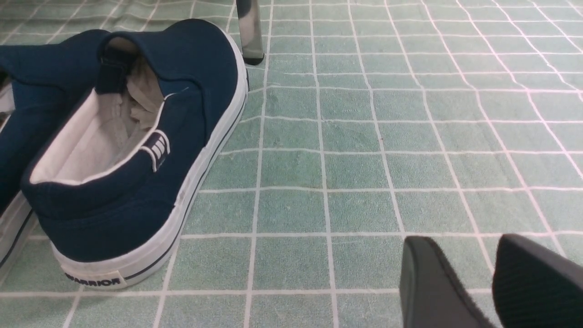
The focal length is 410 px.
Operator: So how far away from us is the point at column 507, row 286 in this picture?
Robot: 4.1 inches
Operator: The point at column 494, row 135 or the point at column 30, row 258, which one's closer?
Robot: The point at column 30, row 258
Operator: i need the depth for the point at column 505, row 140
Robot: 13.2 inches
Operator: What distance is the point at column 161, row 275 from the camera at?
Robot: 9.6 inches
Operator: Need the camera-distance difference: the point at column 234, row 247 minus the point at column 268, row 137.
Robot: -3.0 inches
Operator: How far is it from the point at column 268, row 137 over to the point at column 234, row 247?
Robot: 4.2 inches
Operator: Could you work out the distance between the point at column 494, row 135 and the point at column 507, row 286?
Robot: 10.4 inches
